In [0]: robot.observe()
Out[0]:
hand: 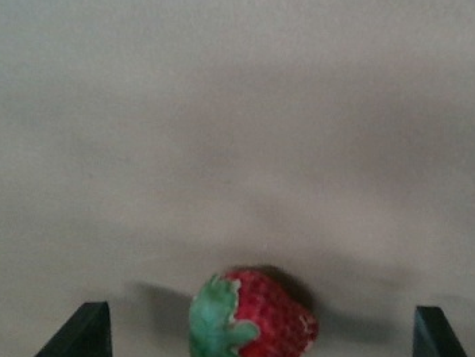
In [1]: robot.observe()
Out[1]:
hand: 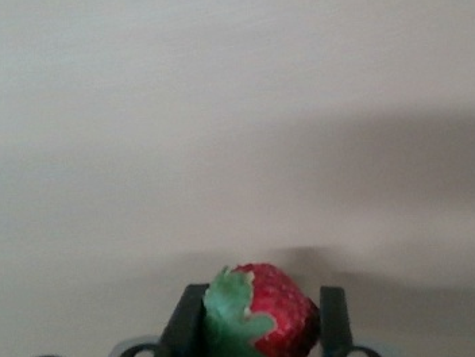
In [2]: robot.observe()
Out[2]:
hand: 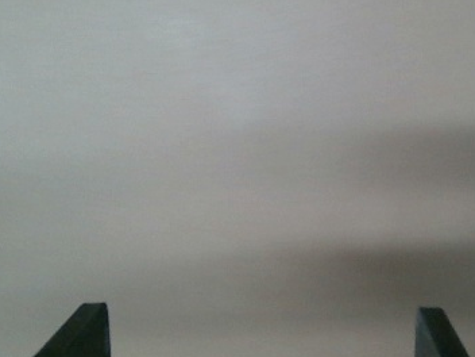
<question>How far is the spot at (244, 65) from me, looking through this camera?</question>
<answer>27.3 cm</answer>
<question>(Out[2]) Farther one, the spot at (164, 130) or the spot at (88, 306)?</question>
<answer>the spot at (164, 130)</answer>
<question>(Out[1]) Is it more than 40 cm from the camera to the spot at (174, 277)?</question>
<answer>no</answer>
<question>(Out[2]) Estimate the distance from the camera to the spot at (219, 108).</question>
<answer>28.1 cm</answer>
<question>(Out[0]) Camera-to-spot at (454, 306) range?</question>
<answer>15.3 cm</answer>
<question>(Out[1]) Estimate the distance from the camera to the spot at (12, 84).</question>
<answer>19.0 cm</answer>
